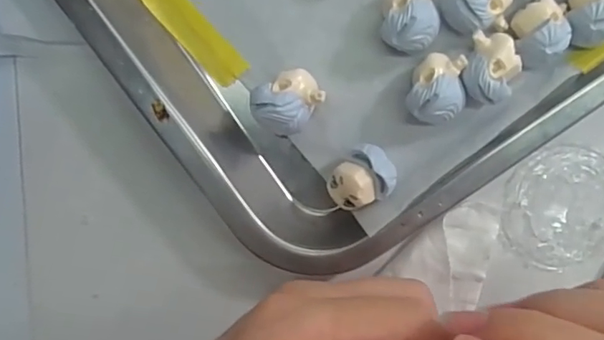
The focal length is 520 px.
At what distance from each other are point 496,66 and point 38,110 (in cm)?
18.9

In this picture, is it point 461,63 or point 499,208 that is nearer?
point 461,63

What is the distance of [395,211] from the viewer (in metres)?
0.211

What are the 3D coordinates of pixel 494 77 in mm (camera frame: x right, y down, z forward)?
(76, -37, 198)

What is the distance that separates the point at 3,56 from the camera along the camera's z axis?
0.237 metres

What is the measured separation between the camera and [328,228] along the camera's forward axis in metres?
0.226

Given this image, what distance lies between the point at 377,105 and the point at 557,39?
79 mm

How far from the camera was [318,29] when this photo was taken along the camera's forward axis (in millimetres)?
224

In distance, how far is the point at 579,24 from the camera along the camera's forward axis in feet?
0.640

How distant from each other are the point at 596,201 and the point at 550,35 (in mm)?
83

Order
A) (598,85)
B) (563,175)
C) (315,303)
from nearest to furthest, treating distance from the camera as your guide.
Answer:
1. (315,303)
2. (598,85)
3. (563,175)

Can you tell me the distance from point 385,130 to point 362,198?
35mm

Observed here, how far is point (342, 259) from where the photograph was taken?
214 mm

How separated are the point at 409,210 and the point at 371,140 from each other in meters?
0.037

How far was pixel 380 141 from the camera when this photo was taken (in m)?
0.227

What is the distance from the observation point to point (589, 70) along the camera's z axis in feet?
0.662

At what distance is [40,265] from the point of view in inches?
9.93

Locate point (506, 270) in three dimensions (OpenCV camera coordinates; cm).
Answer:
(9.6, 4.7, 23.0)

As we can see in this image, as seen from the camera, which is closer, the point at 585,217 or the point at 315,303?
the point at 315,303

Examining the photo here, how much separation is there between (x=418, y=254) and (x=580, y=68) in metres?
0.105

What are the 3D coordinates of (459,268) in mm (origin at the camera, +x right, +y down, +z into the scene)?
(73, 45, 230)

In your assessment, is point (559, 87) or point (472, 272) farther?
point (472, 272)

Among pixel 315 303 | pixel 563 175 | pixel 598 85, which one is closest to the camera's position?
pixel 315 303
